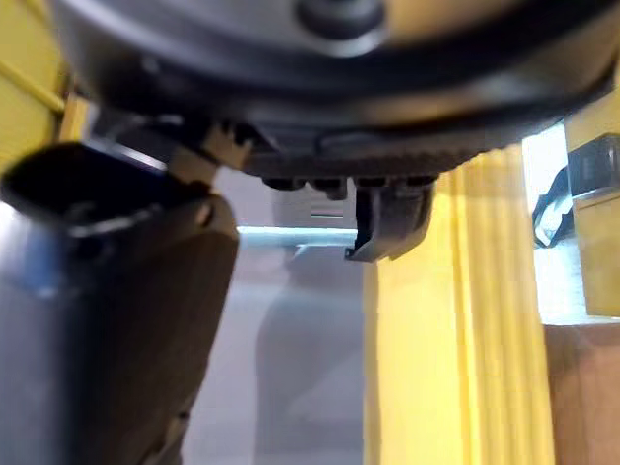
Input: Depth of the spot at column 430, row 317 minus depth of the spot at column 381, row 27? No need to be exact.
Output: 11 cm
